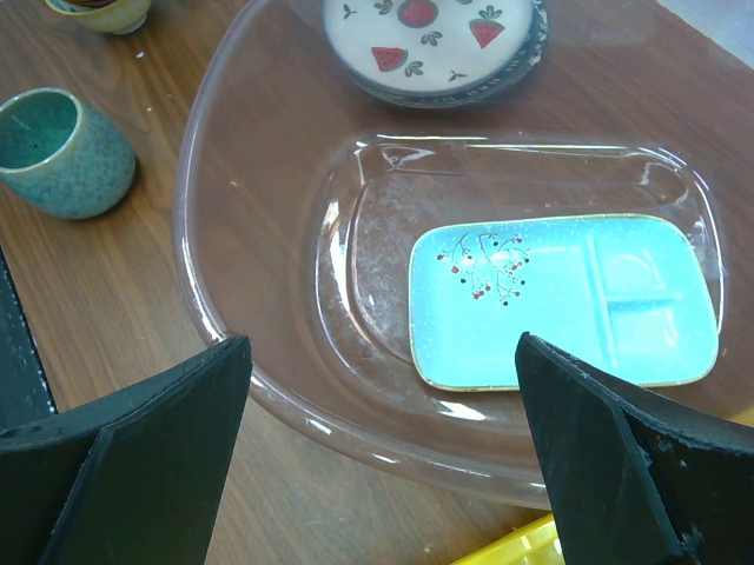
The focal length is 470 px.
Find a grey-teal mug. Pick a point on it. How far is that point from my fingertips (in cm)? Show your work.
Where the fingertips would meet: at (382, 345), depth ≈ 14.9 cm
Grey-teal mug: at (66, 159), depth ≈ 38.3 cm
Forward = object depth − fingertip depth = 38.3 − 14.9 = 23.4 cm
Right of the fingertips ≈ -26.7 cm
Down from the fingertips ≈ -12.7 cm
Distance = √(forward² + right² + down²) = √(23.4² + (-26.7)² + (-12.7)²) = 37.7 cm
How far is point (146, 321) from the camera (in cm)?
41.0
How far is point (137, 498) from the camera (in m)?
0.08
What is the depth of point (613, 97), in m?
0.44
